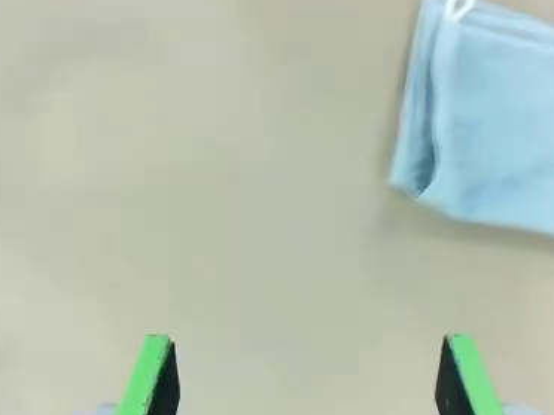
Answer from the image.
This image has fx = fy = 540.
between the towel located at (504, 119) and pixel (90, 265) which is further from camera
Pixel (90, 265)
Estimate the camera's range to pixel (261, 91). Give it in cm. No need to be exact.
About 45 cm
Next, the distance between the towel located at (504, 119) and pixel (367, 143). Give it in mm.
About 117 mm
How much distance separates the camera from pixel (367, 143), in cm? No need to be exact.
About 45 cm
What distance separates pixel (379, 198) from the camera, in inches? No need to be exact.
About 18 in
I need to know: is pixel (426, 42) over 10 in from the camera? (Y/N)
Y
